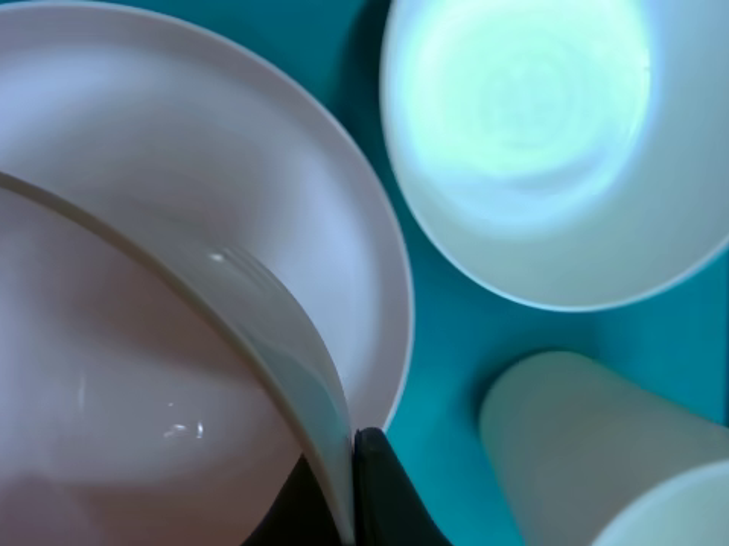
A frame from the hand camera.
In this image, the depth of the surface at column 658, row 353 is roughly 21 cm.
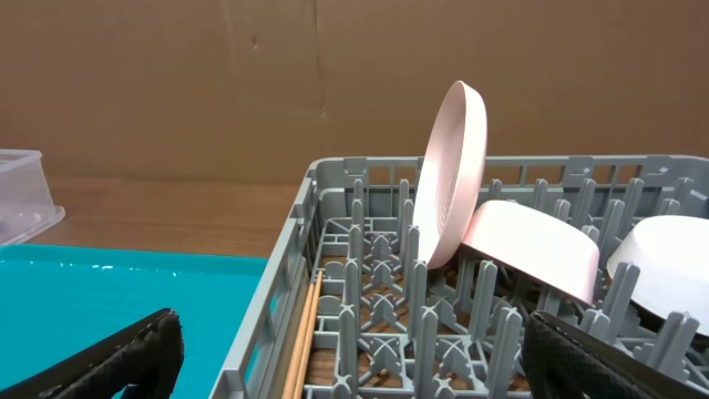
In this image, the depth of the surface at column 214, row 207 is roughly 58 cm.
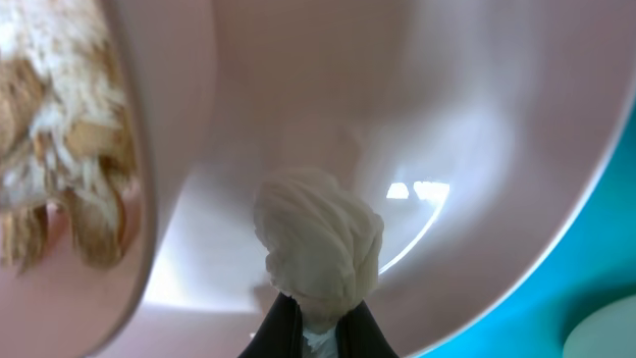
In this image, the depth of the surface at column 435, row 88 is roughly 8 cm.
